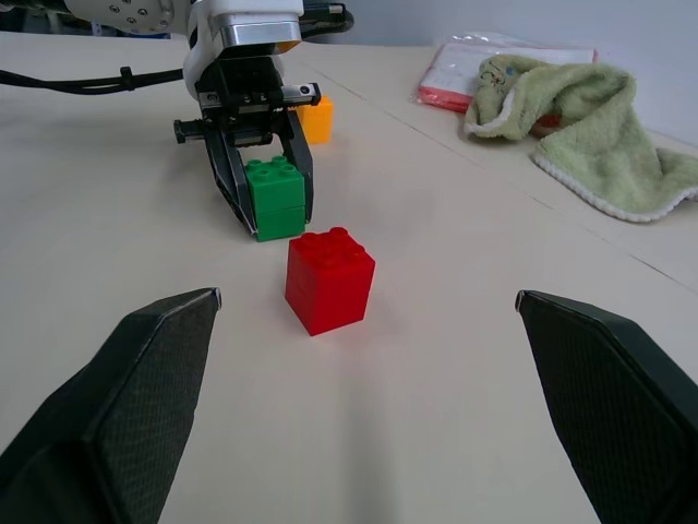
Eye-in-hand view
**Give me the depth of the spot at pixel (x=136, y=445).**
Around 6.2 cm.

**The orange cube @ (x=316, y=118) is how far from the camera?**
Somewhere near 38.6 cm.

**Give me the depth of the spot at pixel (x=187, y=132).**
The spot at pixel (x=187, y=132) sits about 27.4 cm away.

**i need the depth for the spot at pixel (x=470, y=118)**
The camera is 49.1 cm from the spot at pixel (x=470, y=118).

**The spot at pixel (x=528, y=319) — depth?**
I'd say 9.7 cm.

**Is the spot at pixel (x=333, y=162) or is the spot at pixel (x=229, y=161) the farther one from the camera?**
I think the spot at pixel (x=333, y=162).

